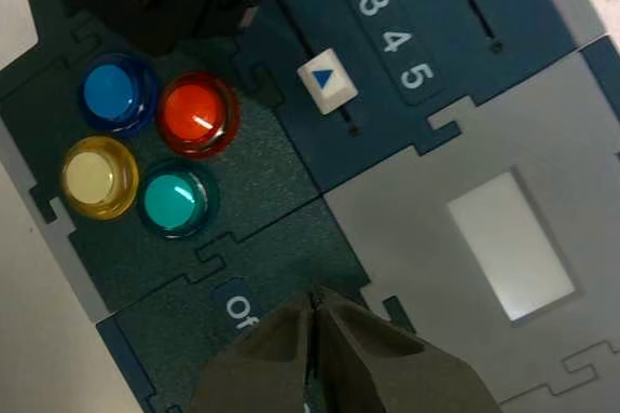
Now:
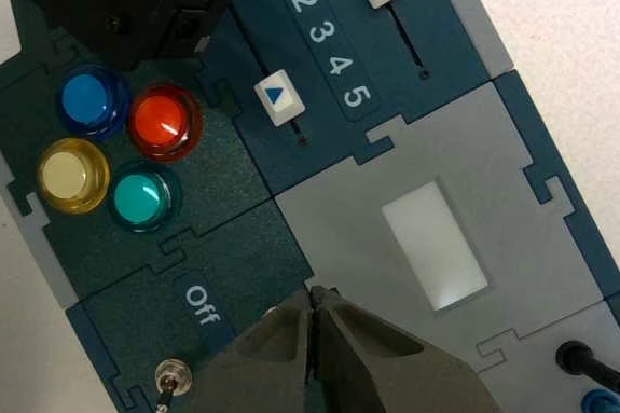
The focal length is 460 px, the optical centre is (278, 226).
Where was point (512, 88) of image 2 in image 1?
[605, 58]
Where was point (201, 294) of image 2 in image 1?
[243, 306]
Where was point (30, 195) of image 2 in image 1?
[54, 200]
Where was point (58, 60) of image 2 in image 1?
[78, 51]
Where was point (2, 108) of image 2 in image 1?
[21, 106]
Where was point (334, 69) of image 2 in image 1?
[389, 46]
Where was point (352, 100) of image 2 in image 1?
[410, 81]
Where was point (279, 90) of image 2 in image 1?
[329, 72]
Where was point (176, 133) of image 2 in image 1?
[210, 126]
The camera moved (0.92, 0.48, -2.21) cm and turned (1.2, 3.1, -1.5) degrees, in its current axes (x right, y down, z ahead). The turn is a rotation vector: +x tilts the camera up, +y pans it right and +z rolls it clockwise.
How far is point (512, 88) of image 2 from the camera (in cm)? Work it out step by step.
In image 1: (605, 58)
Lens distortion: small
With the camera's turn undone = (605, 58) rotated by (-1.2, -3.1, 1.5) degrees = (571, 83)
Disparity in x = 571 − 512 = 59 px
Pixels from centre = 571 − 278 = 293 px
Depth = (focal length × move right − pixels from centre × move ahead) / disparity = (460 × 0.92 − 293 × (-2.21)) / 59 = (423.2 − (-647.53)) / 59 = 1070.73 / 59 = 18.1 cm
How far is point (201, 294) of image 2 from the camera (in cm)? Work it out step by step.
In image 1: (243, 306)
Lens distortion: small
With the camera's turn undone = (243, 306) rotated by (-1.2, -3.1, 1.5) degrees = (215, 315)
Disparity in y = 315 − 294 = 21 px
Pixels from centre = 315 − 226 = 89 px
Depth = (focal length × move down − pixels from centre × move ahead) / disparity = (460 × 0.48 − 89 × (-2.21)) / 21 = (220.8 − (-196.69)) / 21 = 417.49 / 21 = 19.9 cm
